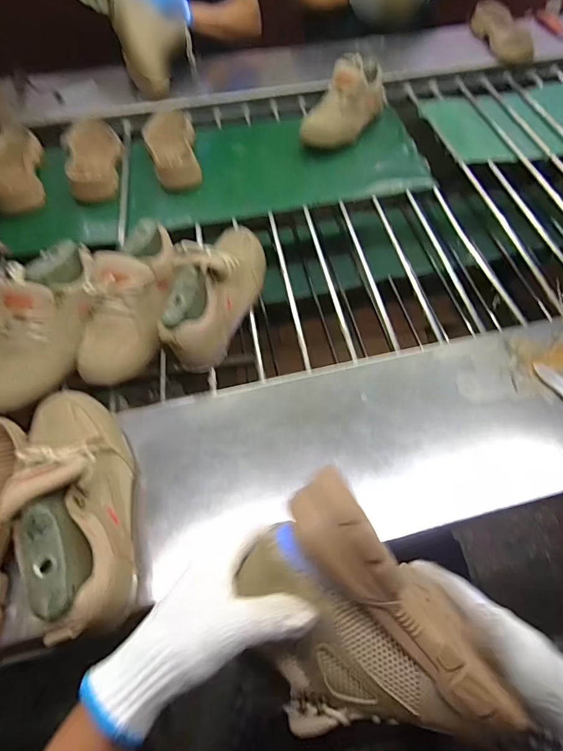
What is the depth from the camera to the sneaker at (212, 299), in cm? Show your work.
Opposite edges: (231, 226), (199, 372)
True size across the view: about 22.4 cm
Apparent size = sqrt((231 - 199)^2 + (372 - 226)^2) = 149 px
Focal length: about 420 px
Depth = focal length * true size / apparent size = 420 * 22.4 / 149 = 63.1 cm
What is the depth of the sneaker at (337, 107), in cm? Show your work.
Opposite edges: (372, 59), (320, 149)
True size across the view: about 22.9 cm
Apparent size = sqrt((372 - 320)^2 + (149 - 59)^2) = 104 px
Depth = focal length * true size / apparent size = 420 * 22.9 / 104 = 92.5 cm
